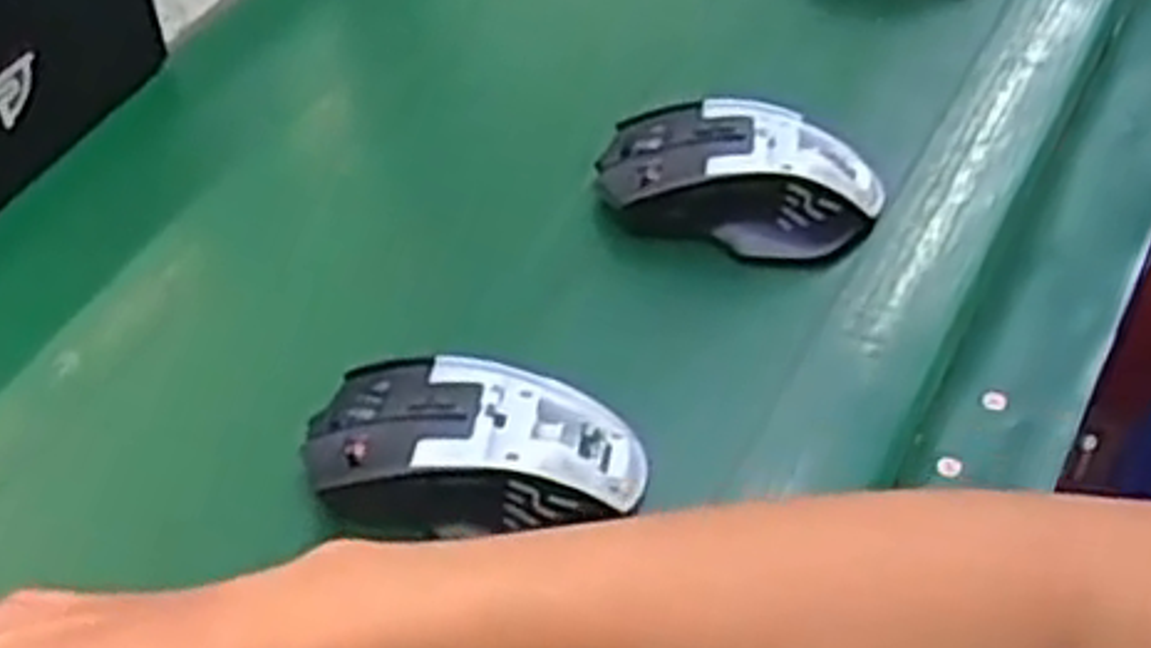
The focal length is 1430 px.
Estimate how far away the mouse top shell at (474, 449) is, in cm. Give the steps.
Edges: (302, 462), (639, 440)
True size ~ 11.7 cm
Size in pixels = sqrt((639 - 302)**2 + (462 - 440)**2) = 338 px
Distance = focal length * true size / size in pixels = 1430 * 11.7 / 338 = 49.5 cm
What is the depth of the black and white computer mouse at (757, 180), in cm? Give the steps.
Edges: (606, 144), (881, 213)
True size ~ 11.8 cm
Size in pixels = sqrt((881 - 606)**2 + (213 - 144)**2) = 284 px
Distance = focal length * true size / size in pixels = 1430 * 11.8 / 284 = 59.4 cm
